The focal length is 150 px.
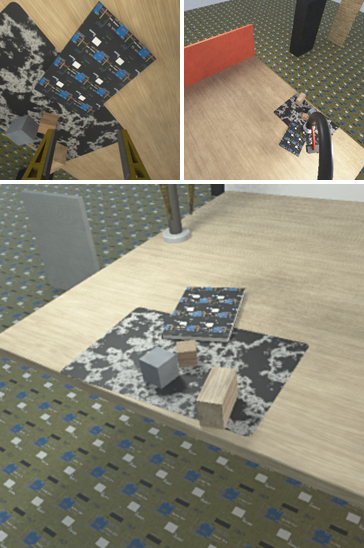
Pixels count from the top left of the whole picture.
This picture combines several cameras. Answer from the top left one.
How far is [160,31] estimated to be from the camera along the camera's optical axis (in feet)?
0.90

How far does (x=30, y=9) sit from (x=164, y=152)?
58.2 centimetres

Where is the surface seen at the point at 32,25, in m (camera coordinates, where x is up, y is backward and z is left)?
(0.118, -0.267, 0.105)

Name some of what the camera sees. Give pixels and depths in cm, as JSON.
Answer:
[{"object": "cube", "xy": [22, 130], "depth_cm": 36.7}, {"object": "block", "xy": [47, 122], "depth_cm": 37.5}, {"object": "book", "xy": [94, 63], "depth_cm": 29.9}]

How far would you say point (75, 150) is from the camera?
1.674 feet

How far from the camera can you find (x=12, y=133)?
1.215ft

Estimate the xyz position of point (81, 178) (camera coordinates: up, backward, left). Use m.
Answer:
(-0.392, -0.646, 0.039)

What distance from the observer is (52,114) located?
40.0 cm

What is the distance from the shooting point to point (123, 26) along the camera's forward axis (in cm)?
25.5

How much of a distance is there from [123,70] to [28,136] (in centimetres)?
28.8

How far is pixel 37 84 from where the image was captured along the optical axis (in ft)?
1.11

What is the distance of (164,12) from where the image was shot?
0.832 ft

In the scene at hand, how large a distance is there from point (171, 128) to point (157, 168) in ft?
0.82

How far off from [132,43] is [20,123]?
1.094ft

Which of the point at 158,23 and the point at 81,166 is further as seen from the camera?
the point at 81,166

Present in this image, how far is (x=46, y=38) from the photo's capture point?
28.1 cm

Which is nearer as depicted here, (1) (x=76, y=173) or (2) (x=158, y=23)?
(2) (x=158, y=23)
